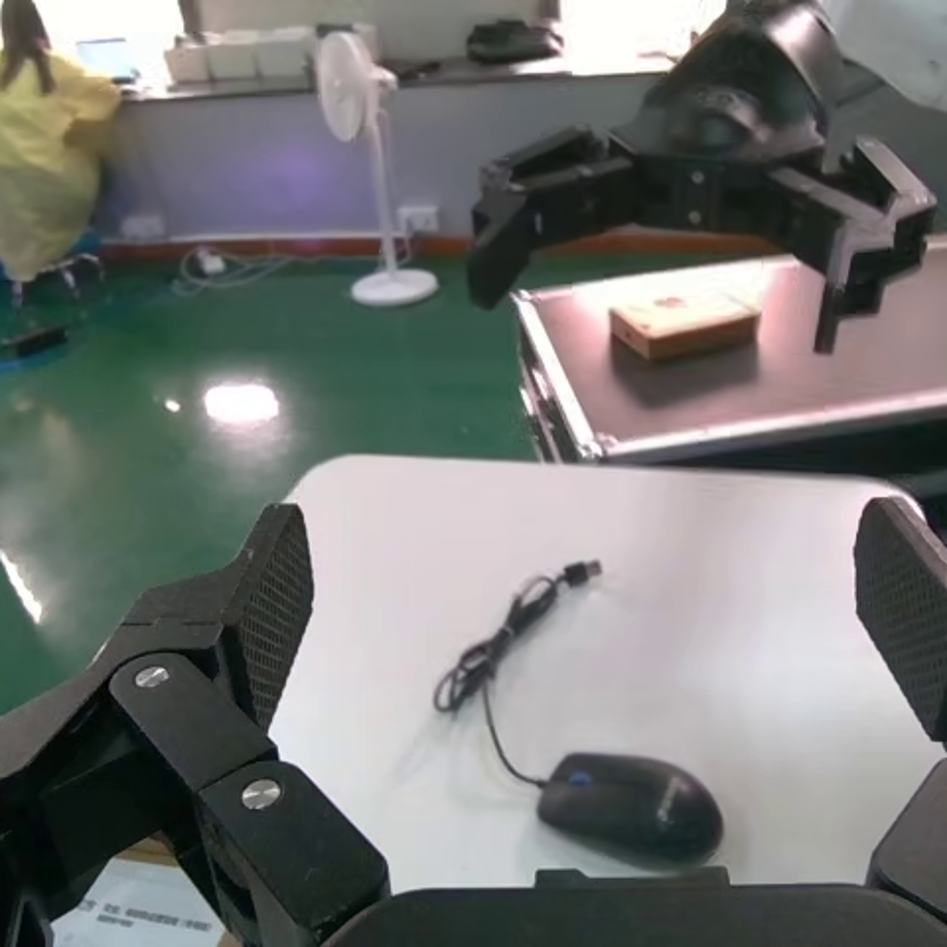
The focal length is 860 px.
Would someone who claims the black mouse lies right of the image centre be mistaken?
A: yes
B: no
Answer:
B
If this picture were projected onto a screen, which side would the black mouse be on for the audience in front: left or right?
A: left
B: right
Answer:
B
